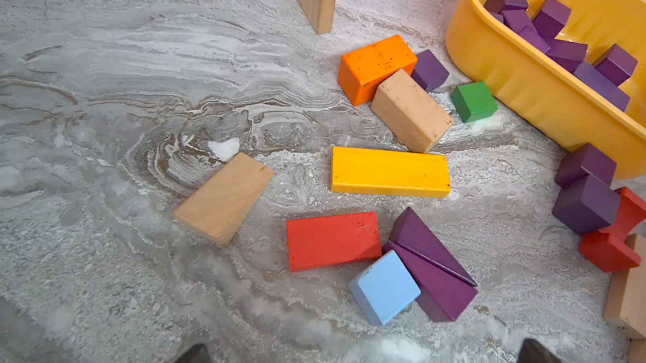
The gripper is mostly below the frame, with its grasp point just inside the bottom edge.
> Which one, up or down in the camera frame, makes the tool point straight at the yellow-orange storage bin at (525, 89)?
Up.
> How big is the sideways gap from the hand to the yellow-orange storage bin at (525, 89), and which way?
Right 137 mm.
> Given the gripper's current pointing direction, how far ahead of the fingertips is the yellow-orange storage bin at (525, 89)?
209 mm.
